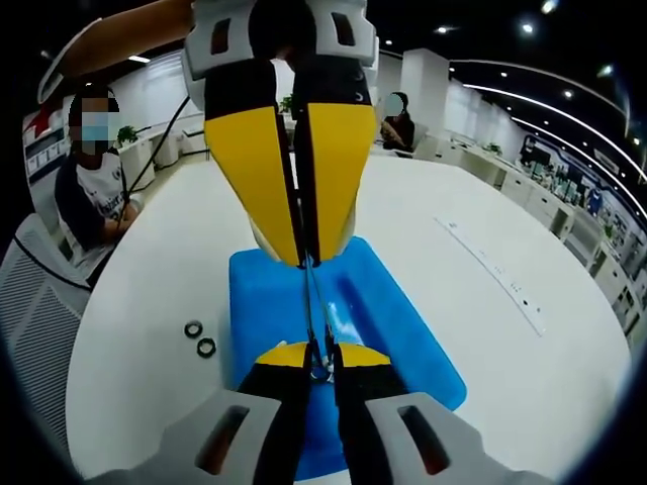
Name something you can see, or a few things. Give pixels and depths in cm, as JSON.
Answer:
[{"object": "container", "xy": [404, 345], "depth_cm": 13.7}]

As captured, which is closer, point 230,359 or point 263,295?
point 230,359

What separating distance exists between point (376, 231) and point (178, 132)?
186.86 inches

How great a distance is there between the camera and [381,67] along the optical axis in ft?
10.470

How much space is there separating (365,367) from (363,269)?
0.118m

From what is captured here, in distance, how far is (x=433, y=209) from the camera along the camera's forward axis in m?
0.396

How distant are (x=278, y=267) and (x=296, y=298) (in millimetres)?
37

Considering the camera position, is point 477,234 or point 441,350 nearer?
point 441,350

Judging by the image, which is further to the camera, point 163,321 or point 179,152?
point 179,152

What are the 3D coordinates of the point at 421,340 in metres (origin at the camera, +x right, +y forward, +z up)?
(0.063, 0.122, -0.061)

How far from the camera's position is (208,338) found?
15.3 cm

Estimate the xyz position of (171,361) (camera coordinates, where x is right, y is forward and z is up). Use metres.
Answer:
(-0.131, 0.127, -0.097)

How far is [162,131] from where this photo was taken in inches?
100.20

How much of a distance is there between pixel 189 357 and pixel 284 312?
0.319ft

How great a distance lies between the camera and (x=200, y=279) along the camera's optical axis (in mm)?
206

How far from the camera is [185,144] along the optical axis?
3.378 meters

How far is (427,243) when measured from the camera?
29.8cm

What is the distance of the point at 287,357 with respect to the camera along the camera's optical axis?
0.279ft
